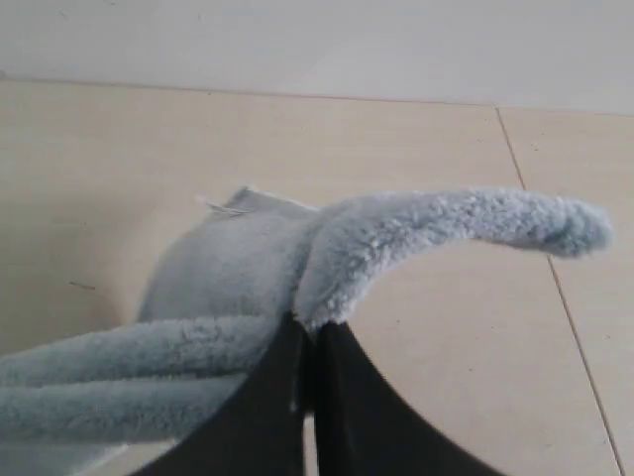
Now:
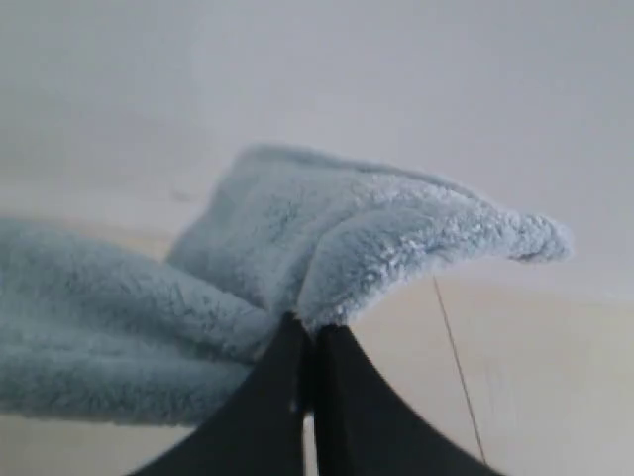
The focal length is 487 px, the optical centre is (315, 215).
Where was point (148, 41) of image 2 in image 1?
out of view
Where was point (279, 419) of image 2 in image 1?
on the gripper
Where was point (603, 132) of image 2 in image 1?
out of view
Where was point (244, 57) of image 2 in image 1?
out of view
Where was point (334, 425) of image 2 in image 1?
on the gripper
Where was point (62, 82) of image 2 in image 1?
out of view
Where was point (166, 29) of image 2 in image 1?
out of view
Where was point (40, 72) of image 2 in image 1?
out of view
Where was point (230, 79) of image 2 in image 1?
out of view
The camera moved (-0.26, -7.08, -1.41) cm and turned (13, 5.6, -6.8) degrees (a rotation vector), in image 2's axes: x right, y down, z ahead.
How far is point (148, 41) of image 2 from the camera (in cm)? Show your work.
In image 1: out of view, so can't triangulate
Depth by eye ≈ 35.8 cm
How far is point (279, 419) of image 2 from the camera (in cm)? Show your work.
In image 1: it moves with the camera, so can't triangulate
Depth by eye ≈ 7.2 cm
